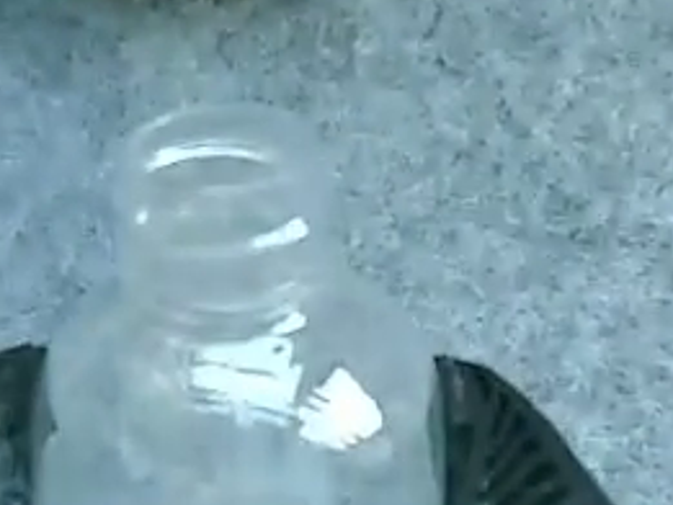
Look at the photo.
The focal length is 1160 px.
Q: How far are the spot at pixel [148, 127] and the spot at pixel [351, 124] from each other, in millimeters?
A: 38mm
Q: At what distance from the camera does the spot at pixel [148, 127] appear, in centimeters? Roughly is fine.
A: 21cm
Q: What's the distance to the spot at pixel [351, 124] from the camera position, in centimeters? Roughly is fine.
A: 22cm
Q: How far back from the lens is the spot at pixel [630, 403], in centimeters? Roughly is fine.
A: 23cm
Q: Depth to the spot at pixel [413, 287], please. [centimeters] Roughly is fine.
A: 22cm
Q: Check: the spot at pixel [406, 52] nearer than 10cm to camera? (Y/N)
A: N
